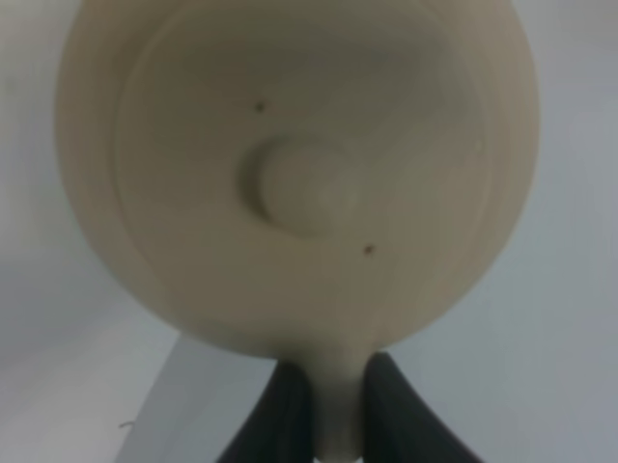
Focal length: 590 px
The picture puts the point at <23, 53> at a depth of 7.1 in.
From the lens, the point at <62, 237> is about 8.9 in away.
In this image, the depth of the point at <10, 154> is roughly 7.6 in.
